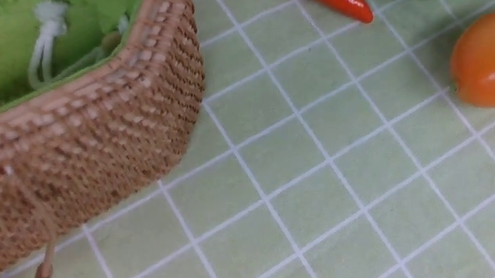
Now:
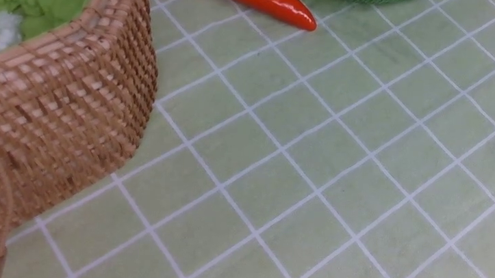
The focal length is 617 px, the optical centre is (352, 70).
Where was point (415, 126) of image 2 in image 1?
[471, 139]
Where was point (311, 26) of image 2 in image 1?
[367, 18]
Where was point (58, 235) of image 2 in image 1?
[103, 244]
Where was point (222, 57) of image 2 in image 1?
[271, 53]
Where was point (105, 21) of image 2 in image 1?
[146, 55]
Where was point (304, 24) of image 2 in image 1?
[359, 16]
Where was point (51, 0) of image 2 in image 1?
out of view
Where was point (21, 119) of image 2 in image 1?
[60, 158]
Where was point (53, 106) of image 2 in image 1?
[93, 142]
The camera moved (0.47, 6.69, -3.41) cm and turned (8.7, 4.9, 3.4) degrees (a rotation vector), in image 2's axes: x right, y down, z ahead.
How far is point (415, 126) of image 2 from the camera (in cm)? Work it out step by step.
In image 1: (471, 139)
Lens distortion: small
Corrected for the turn = (471, 139) rotated by (-8.7, -4.9, -3.4) degrees = (426, 229)
Parallax in y = 229 - 126 = 103 px
Pixels from centre = 229 - 70 = 159 px
Depth = (focal length * move down - pixels from centre * move ahead) / parallax = (617 * 6.69 - 159 * (-3.41)) / 103 = (4127.73 - (-542.19)) / 103 = 4669.92 / 103 = 45.3 cm
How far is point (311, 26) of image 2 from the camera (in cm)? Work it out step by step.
In image 1: (367, 18)
Lens distortion: small
Corrected for the turn = (367, 18) rotated by (-8.7, -4.9, -3.4) degrees = (314, 113)
Parallax in y = 113 - 26 = 87 px
Pixels from centre = 113 - 70 = 43 px
Depth = (focal length * move down - pixels from centre * move ahead) / parallax = (617 * 6.69 - 43 * (-3.41)) / 87 = (4127.73 - (-146.63)) / 87 = 4274.36 / 87 = 49.1 cm
